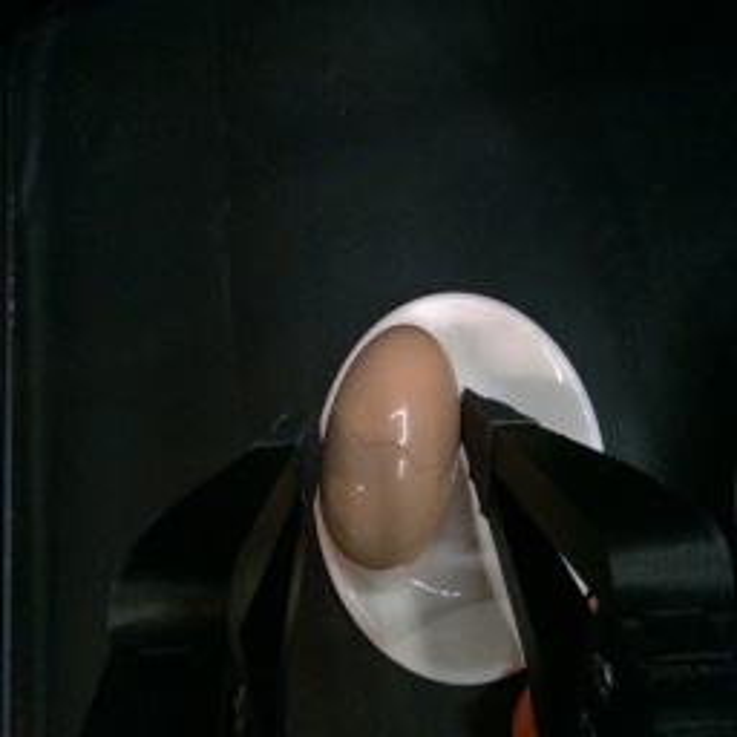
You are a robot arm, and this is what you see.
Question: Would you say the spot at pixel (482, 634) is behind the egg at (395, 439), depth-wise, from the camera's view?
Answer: yes

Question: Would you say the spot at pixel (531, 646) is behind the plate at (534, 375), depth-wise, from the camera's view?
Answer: no

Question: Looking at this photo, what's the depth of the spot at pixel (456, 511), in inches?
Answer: The depth is 7 inches.

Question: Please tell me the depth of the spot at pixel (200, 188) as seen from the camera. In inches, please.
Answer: Maybe 8 inches.

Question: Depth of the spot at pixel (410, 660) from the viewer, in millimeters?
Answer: Its depth is about 158 millimeters.

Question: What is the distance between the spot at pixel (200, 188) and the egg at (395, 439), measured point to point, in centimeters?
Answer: About 14 centimeters apart.

